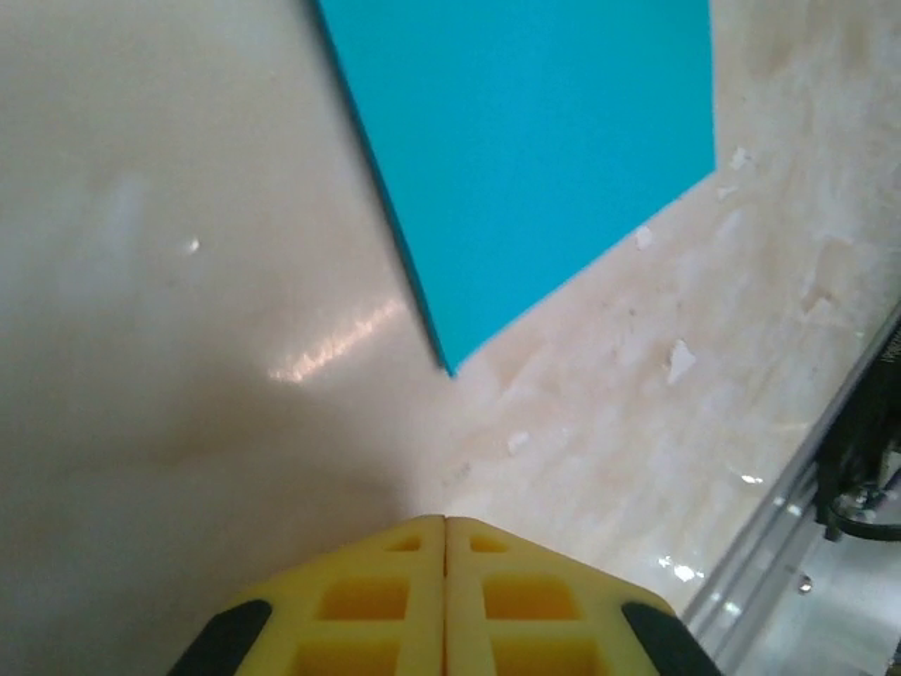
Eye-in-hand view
(1) In its own camera frame, must the tool tip rise or drop to point straight at the teal paper sheet at 530,127?
Solution: up
